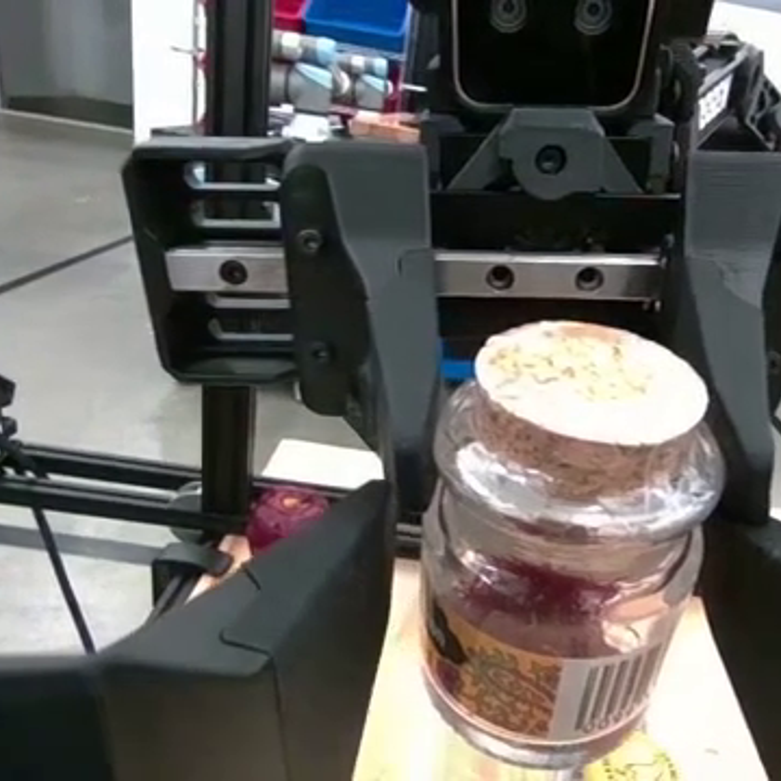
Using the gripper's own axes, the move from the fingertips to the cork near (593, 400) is 0.3 cm right, 2.5 cm up and 1.5 cm back.
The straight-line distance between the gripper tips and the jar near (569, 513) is 2.7 cm.
